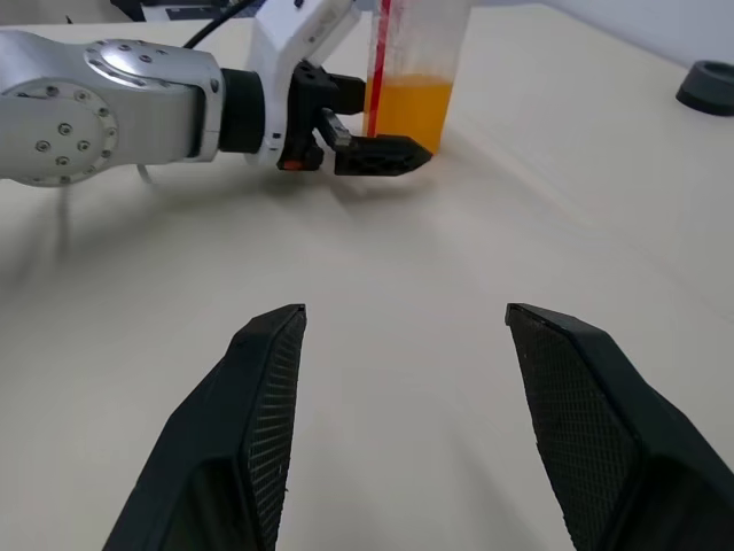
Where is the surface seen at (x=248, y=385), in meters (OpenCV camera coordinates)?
(-0.017, 0.016, 0.067)

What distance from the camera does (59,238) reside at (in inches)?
10.24

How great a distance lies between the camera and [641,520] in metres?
0.06

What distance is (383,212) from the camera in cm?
30.5

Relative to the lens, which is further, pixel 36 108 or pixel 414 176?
pixel 414 176

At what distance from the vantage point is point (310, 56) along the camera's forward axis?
10.93 inches

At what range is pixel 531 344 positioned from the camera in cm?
9.1

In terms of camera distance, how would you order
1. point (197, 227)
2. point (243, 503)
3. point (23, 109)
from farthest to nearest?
point (197, 227), point (23, 109), point (243, 503)

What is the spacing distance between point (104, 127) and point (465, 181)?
0.782ft

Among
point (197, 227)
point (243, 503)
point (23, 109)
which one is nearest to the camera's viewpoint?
point (243, 503)

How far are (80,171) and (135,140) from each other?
3.2cm

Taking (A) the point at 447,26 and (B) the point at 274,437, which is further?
(A) the point at 447,26

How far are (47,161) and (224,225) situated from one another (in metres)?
0.10

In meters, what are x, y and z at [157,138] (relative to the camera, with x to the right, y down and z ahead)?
(-0.114, -0.077, 0.252)

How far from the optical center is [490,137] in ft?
1.30

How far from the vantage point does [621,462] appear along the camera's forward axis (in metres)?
0.06

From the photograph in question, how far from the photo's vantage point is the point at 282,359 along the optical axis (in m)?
0.08

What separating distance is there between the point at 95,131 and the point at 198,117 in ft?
0.18

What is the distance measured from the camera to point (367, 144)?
282 mm

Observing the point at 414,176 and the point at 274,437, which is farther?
the point at 414,176

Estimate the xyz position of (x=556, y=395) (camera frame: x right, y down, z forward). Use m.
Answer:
(0.034, 0.021, 0.079)

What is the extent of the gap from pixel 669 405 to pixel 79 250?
0.28m

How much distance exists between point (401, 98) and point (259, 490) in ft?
0.98
